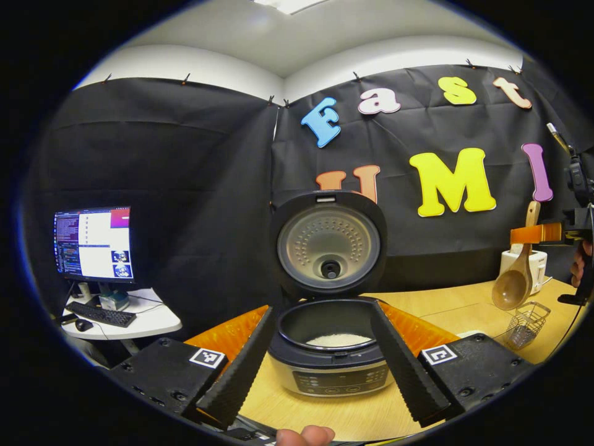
Let me know the depth of pixel 254,246. In centimeters, please. Leave out the unit.
Answer:
97.3
How far is pixel 241,301 from me, looking through this camera in centimeters? Leave out the unit.
Answer:
89.6
Between pixel 163,193 and pixel 316,178, what's closest to the camera?
Answer:
pixel 163,193
How much further from the lens than pixel 464,236 is pixel 427,173 in centimeters? Leave out the unit.
Answer:
8.6
Check: pixel 315,233 nearer than 90 cm to camera? Answer yes or no.
Answer:
Yes
